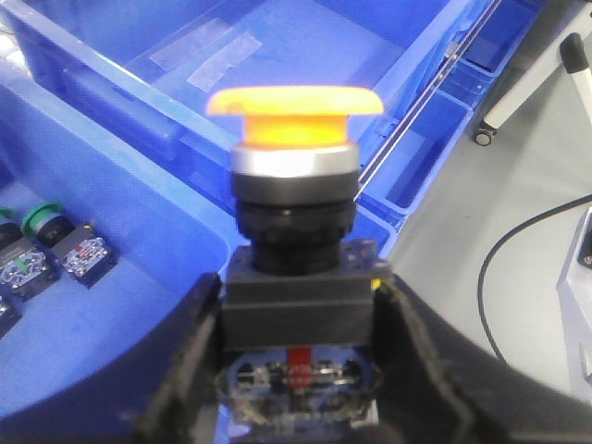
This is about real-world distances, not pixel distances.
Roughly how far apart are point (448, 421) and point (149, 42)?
588mm

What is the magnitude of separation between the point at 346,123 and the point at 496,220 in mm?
1563

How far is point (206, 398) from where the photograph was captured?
0.09 m

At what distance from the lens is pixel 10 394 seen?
0.35 metres

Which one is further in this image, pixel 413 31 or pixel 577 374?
pixel 413 31

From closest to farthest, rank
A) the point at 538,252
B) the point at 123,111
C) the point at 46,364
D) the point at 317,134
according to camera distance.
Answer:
the point at 317,134 < the point at 123,111 < the point at 46,364 < the point at 538,252

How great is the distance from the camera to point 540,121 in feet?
6.00

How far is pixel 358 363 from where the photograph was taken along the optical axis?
0.333 feet

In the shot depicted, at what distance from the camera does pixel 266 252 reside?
100 mm

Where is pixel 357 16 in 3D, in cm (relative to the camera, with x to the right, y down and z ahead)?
(8.9, -27.2, 67.0)

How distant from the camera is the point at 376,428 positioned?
9.7cm

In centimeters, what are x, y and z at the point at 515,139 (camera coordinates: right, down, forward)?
(84.4, -24.0, 176.2)

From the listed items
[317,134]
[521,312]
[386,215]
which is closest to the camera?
[317,134]

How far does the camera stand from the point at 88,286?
39.6 cm

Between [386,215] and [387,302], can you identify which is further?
[386,215]

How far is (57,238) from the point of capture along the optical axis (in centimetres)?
39.3

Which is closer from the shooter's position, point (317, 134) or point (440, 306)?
point (317, 134)

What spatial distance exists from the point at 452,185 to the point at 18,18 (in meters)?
1.47

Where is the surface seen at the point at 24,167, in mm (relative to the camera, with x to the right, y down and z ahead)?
(-242, -30, 406)

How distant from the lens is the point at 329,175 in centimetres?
9.3

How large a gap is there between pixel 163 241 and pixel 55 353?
0.14 meters

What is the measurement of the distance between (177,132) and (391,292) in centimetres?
26.4

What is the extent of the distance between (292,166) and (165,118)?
0.26 meters
